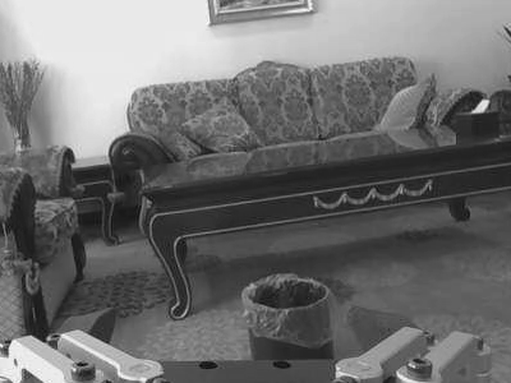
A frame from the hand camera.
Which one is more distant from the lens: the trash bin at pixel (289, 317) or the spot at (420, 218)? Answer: The spot at (420, 218).
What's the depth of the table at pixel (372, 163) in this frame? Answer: 6.1 ft.
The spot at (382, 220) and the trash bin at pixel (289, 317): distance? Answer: 5.9 ft.
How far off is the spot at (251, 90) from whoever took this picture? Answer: 11.7 ft.
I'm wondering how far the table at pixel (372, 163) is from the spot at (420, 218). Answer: 3.9 ft.
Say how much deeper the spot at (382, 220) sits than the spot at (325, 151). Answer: 2.4 ft.
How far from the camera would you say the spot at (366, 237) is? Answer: 8.7 ft.
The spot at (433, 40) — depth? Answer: 13.1 ft.
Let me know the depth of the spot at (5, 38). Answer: 11.4 ft.
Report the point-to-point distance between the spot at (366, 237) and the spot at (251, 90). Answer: 4.7 ft.
